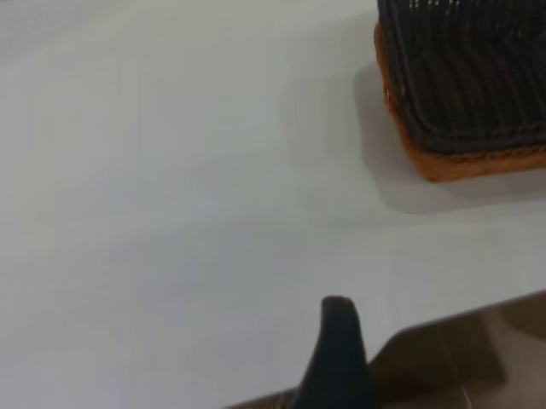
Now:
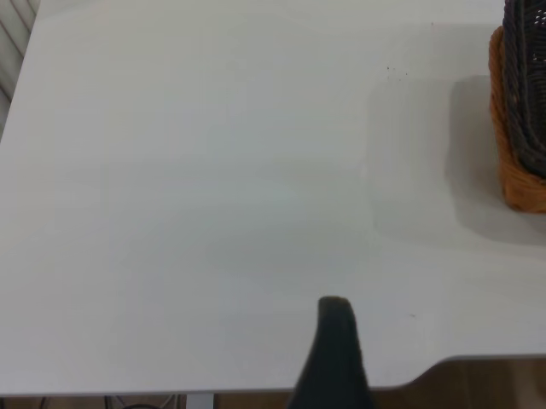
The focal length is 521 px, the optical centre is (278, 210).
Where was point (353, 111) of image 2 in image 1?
[268, 122]
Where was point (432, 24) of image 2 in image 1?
[322, 23]
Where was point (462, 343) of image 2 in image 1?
[410, 314]
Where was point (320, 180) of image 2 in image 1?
[252, 195]
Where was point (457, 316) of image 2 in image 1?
[401, 290]
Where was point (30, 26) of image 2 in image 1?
out of view
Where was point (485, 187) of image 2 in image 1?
[401, 166]
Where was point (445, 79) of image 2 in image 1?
[345, 74]
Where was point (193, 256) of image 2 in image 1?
[150, 296]
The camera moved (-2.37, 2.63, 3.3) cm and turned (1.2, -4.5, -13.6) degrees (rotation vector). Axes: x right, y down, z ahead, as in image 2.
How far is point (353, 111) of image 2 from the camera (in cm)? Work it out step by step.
Same point in image 1: (268, 122)
Lens distortion: small
With the camera's turn undone = (268, 122) rotated by (-1.2, 4.5, 13.6) degrees = (328, 138)
Parallax in y = 138 - 111 = 27 px
Pixels from centre = 138 - 210 = -72 px
Depth = (focal length · move down - pixels from centre · move ahead) / parallax = (521 · 2.63 - (-72) · 3.3) / 27 = (1370.23 - (-237.6)) / 27 = 1607.83 / 27 = 59.5 cm
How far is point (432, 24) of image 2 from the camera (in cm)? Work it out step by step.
Same point in image 1: (322, 23)
Lens distortion: small
With the camera's turn undone = (322, 23) rotated by (-1.2, 4.5, 13.6) degrees = (405, 53)
Parallax in y = 53 - 24 = 29 px
Pixels from centre = 53 - 210 = -157 px
Depth = (focal length · move down - pixels from centre · move ahead) / parallax = (521 · 2.63 - (-157) · 3.3) / 29 = (1370.23 - (-518.1)) / 29 = 1888.33 / 29 = 65.1 cm
